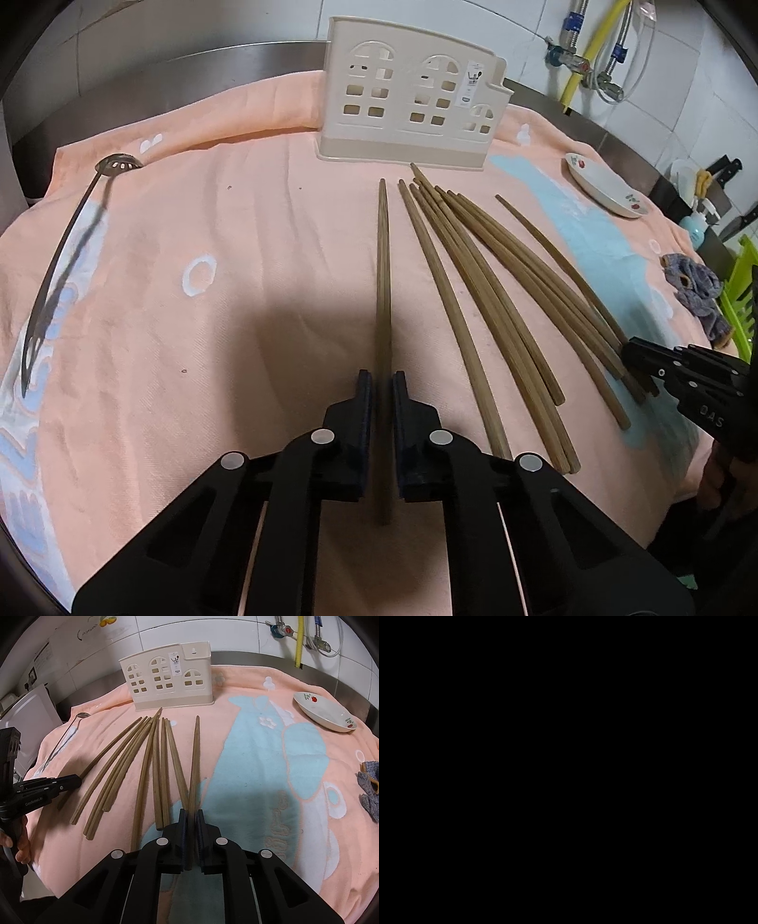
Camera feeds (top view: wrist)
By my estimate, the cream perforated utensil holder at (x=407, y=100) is 212 millimetres from the camera.
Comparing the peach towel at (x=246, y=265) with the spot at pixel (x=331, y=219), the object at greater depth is the spot at pixel (x=331, y=219).
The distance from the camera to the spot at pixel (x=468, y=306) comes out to 165 millimetres.
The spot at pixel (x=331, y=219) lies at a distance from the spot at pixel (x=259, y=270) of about 65 millimetres.
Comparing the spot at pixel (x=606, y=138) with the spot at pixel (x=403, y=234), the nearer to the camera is the spot at pixel (x=403, y=234).
